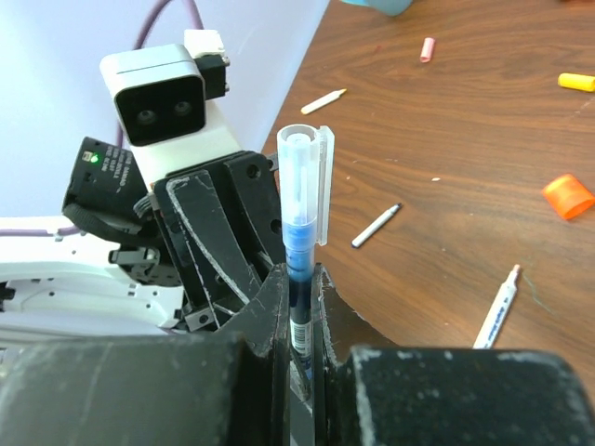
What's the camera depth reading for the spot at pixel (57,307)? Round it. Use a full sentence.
The camera's distance to the spot at pixel (57,307) comes out to 0.43 meters.
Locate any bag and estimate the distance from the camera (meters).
The camera can't see the bag from here.
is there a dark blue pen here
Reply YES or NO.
YES
